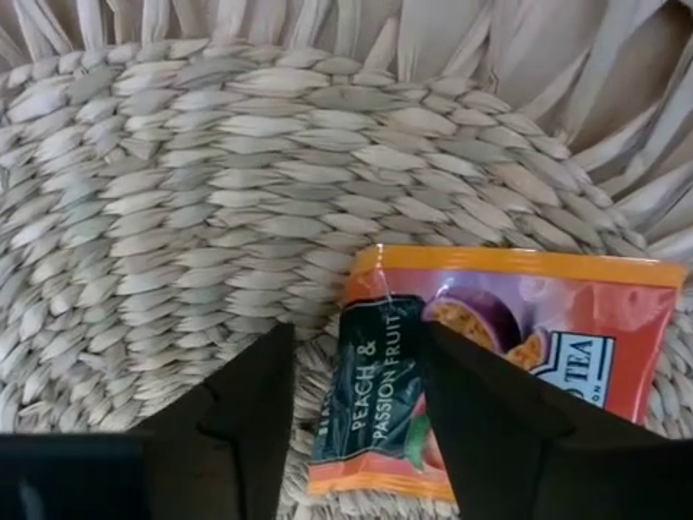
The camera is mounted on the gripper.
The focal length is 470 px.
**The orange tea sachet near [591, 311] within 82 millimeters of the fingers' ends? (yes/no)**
Yes.

